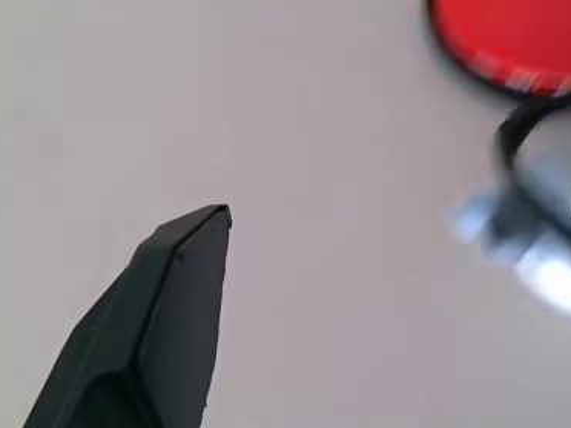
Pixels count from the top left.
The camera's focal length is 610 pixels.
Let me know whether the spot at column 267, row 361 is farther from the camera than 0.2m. yes
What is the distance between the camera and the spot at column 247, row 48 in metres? ~0.384m
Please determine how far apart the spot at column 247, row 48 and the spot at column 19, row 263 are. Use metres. ~0.181m
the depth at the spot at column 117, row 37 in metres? ~0.421m
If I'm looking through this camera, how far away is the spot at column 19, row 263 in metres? ~0.341m
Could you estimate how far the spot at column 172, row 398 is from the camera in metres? ~0.092m
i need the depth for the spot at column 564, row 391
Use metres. ~0.232m
